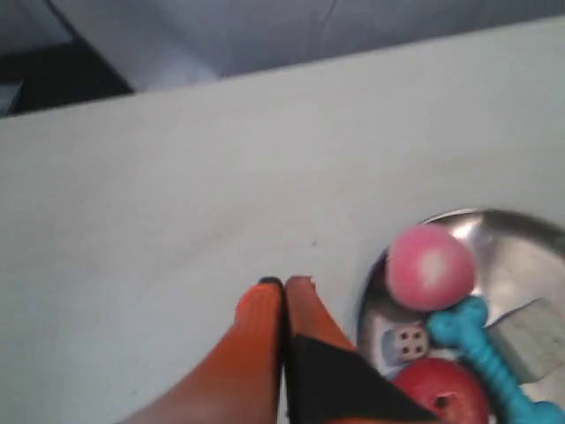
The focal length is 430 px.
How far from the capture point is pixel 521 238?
0.434m

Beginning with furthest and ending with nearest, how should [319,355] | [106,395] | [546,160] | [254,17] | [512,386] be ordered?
[254,17]
[546,160]
[106,395]
[512,386]
[319,355]

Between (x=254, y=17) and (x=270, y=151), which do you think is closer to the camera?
(x=270, y=151)

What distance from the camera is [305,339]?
84 mm

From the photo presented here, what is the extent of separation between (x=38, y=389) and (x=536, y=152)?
572mm

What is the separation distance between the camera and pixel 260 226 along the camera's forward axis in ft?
1.572

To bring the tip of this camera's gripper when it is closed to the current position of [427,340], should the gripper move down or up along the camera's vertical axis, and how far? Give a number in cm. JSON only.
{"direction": "down", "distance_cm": 10.1}

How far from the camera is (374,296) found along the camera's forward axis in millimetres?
426

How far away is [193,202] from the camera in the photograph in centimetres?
50.0

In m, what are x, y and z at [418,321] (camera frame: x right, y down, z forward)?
(0.131, 0.123, 0.419)

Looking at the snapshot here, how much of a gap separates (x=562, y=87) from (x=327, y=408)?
0.576 m

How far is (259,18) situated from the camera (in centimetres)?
66.7

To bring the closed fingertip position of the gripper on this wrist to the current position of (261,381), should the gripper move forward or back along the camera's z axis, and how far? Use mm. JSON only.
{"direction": "back", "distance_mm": 50}

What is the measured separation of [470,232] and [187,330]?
0.302m

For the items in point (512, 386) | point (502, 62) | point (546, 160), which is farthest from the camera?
point (502, 62)

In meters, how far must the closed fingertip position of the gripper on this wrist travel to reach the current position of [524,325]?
0.327

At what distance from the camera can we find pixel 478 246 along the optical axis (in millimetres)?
438

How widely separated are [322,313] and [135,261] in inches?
16.53

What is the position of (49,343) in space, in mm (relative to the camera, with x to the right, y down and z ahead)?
(-236, 154, 448)

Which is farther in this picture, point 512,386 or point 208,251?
point 208,251

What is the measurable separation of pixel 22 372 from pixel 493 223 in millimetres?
495

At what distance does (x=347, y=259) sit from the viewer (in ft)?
1.490

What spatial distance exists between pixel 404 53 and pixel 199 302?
1.288 ft

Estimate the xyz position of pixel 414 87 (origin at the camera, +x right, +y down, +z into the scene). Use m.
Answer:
(0.163, -0.129, 0.534)

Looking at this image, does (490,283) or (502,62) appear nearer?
(490,283)

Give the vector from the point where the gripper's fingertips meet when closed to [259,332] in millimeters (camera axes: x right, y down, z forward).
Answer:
(-6, -4, -34)

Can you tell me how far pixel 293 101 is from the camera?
546 mm
